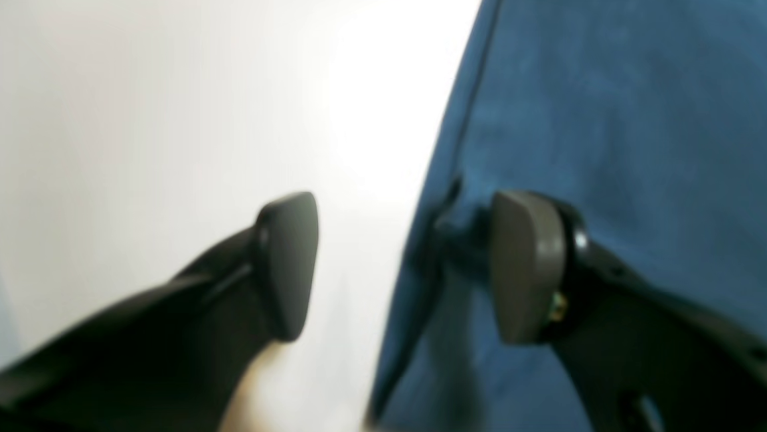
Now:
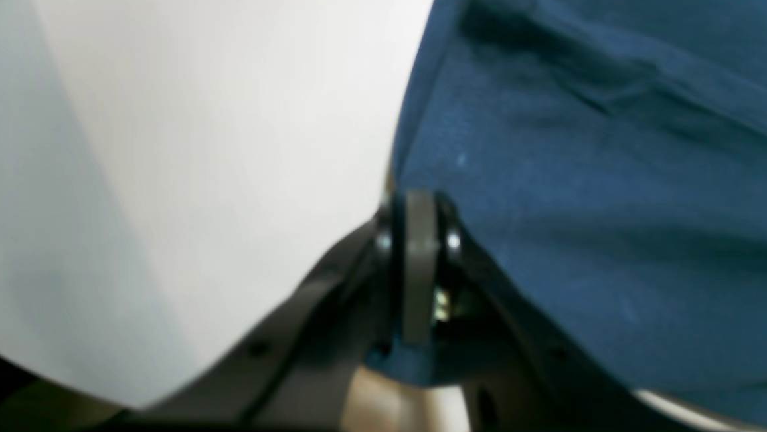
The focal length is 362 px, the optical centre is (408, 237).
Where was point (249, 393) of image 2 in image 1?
on the gripper
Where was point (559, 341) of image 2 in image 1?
on the gripper
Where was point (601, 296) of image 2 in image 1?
out of view
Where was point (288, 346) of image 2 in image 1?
on the gripper
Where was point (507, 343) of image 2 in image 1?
on the gripper
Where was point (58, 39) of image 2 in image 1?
[2, 213]
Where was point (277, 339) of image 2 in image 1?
on the gripper
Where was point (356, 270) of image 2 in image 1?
on the gripper
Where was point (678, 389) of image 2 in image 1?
out of view
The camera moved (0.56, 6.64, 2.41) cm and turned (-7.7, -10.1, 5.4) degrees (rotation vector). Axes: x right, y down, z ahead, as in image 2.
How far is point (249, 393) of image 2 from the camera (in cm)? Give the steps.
In image 1: it moves with the camera, so can't triangulate
Estimated depth ~ 5.3 cm
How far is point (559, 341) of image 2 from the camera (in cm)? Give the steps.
In image 1: it moves with the camera, so can't triangulate
Estimated depth ~ 6.8 cm
